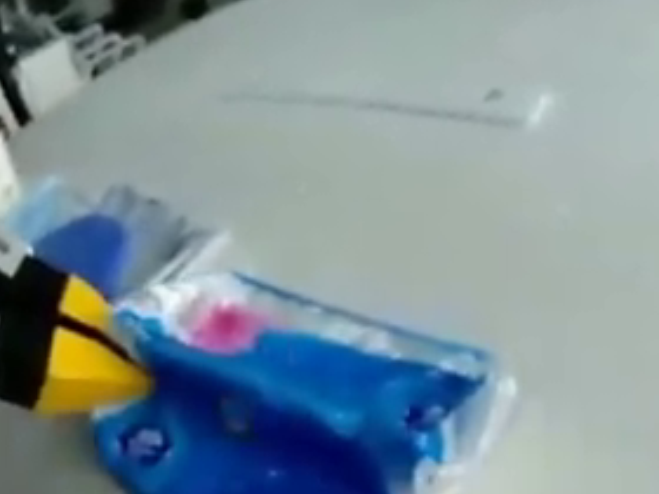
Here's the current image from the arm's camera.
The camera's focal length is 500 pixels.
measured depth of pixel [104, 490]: 16.8 centimeters
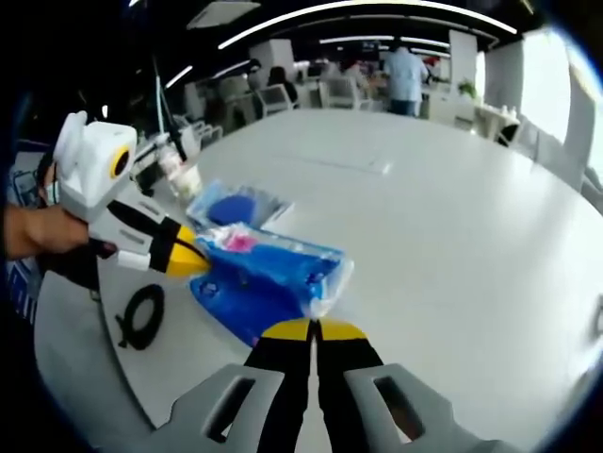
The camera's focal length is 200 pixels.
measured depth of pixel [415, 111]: 202.2 centimeters
